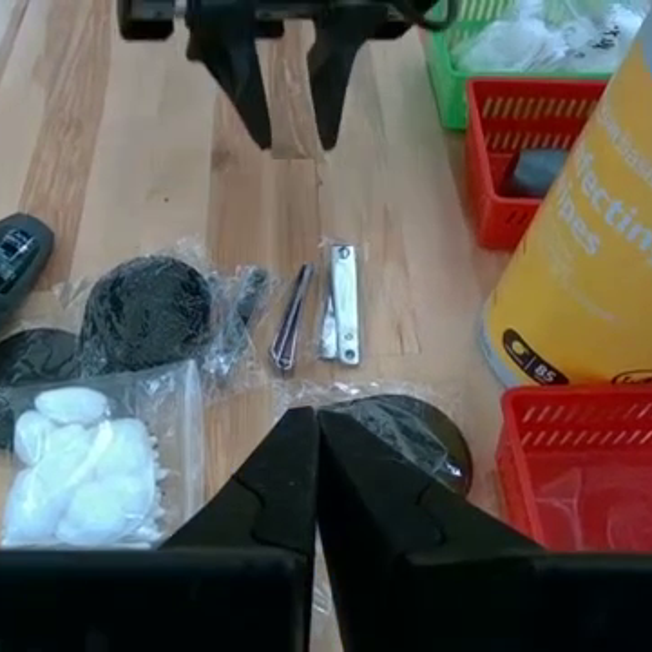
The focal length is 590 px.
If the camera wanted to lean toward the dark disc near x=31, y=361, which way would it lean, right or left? left
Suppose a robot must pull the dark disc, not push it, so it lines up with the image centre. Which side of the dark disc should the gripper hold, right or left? right
